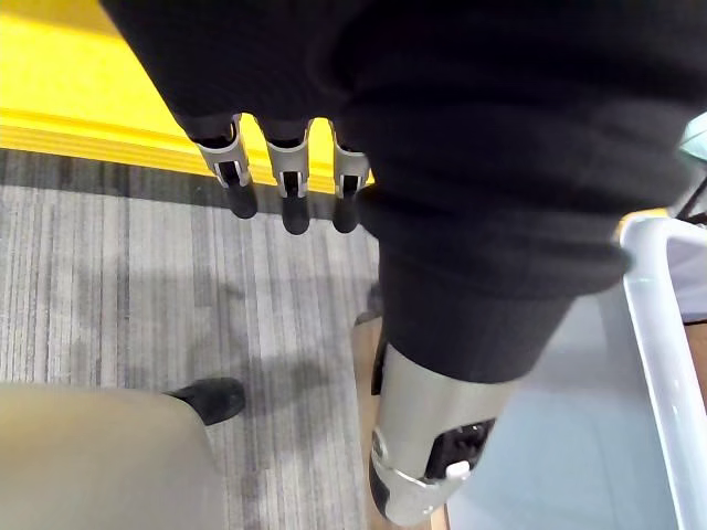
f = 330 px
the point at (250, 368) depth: 23.2 inches.
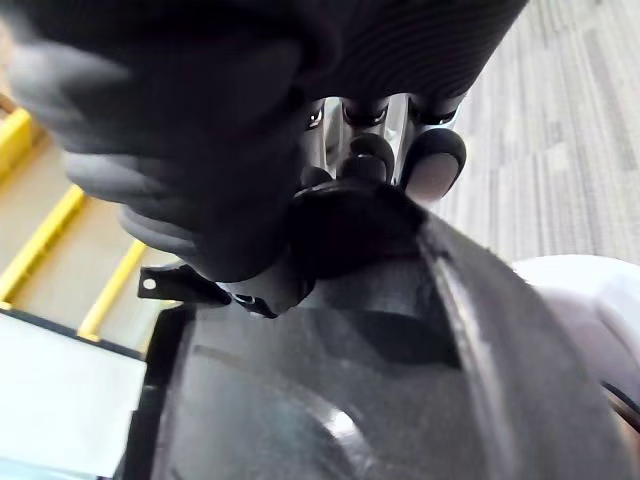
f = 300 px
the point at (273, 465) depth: 4.8 inches.
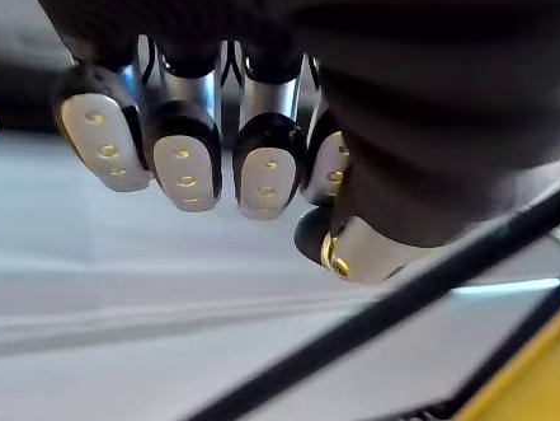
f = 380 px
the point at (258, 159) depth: 4.3 inches.
